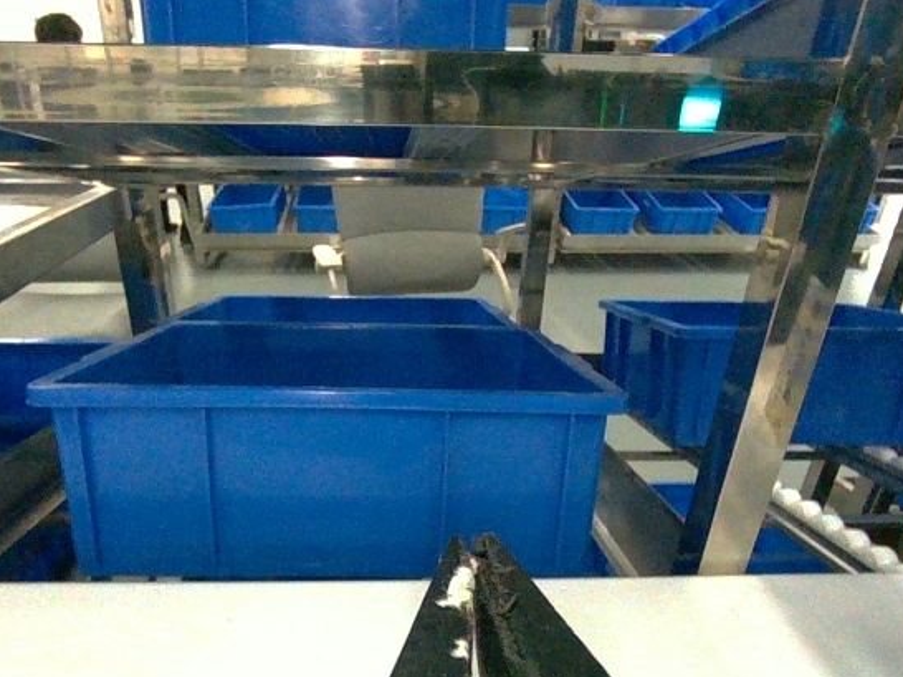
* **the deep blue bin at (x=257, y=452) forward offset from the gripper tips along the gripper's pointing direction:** 0.358 m
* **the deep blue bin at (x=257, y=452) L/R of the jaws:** Left
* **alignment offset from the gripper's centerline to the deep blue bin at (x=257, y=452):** 0.127 m to the left, then 0.227 m down
